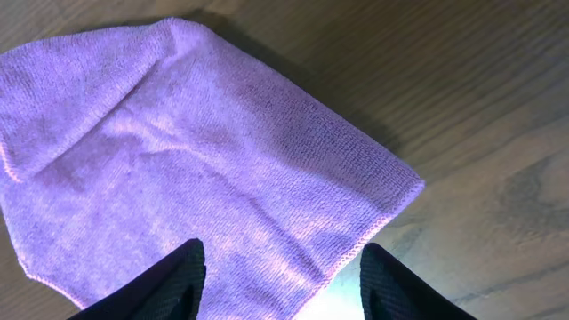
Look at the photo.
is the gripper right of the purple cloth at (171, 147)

yes

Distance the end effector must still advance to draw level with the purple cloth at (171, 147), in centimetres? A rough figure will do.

12 centimetres

